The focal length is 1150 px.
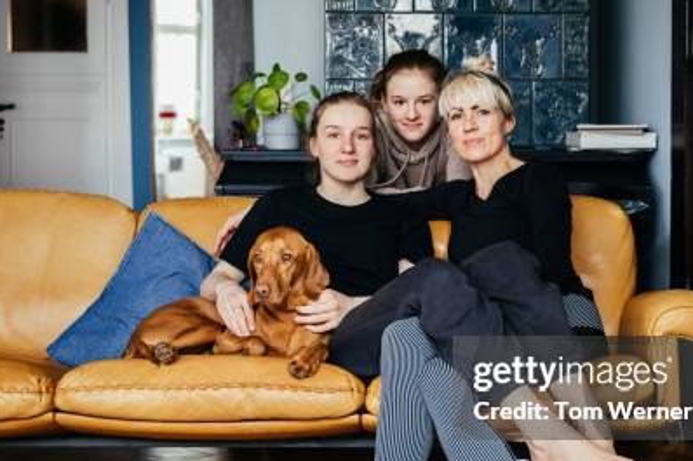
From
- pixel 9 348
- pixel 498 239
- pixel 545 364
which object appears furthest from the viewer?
pixel 9 348

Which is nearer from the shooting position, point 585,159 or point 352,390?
point 352,390

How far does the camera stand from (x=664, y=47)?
391cm

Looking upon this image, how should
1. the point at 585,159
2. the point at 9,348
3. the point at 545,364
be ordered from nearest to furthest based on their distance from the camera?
the point at 545,364 → the point at 9,348 → the point at 585,159

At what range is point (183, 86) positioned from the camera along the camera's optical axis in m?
9.35

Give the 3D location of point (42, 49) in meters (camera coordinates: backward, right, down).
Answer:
(-7.03, -1.84, -1.09)

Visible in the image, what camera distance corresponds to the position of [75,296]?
9.83ft

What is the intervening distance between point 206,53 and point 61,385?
7139mm

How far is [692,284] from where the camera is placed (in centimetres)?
354

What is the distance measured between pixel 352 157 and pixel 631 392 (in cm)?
80

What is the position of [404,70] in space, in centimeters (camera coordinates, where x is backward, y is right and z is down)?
(-297, 15, -41)

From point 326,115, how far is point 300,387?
65cm

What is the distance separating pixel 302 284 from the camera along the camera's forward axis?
2512 mm

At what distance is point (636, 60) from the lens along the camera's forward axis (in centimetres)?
428

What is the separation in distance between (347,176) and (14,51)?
4.88 metres

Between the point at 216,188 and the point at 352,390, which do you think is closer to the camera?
the point at 352,390

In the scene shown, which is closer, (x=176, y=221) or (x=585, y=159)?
(x=176, y=221)

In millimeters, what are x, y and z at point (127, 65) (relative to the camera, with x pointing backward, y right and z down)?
(-7098, -1336, -1010)

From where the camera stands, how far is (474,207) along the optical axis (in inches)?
101

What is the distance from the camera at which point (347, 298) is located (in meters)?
2.53

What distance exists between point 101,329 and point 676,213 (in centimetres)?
188

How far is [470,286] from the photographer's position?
2084 mm

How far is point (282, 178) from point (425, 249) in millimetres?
1522
